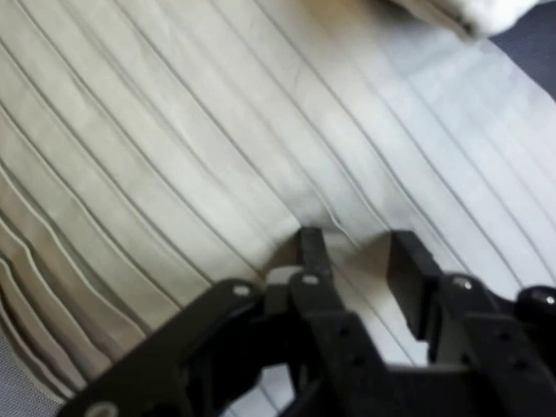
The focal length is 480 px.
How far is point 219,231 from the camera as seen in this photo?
6.43 inches

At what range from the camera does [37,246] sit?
16.6 centimetres

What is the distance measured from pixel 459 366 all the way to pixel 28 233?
0.475 ft

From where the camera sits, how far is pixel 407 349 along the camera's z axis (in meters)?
0.171

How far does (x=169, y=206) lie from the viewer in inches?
6.44

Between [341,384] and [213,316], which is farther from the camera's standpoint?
[213,316]

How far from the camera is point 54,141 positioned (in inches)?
6.65

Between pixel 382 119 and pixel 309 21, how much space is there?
4.4 centimetres

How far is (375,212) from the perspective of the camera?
167mm

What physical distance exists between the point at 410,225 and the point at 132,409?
0.384 feet

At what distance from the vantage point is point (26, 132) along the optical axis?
0.170m

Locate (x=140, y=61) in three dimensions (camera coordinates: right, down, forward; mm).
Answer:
(-49, -52, 167)

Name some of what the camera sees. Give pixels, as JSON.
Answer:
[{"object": "leaning pillow", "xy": [467, 6]}]

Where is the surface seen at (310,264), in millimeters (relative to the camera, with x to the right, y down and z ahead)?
(9, 16, 140)

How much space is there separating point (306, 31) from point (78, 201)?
100 millimetres

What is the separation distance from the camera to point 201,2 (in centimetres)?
17.1

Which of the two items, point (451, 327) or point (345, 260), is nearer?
point (451, 327)

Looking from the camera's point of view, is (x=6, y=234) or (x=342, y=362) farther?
(x=6, y=234)
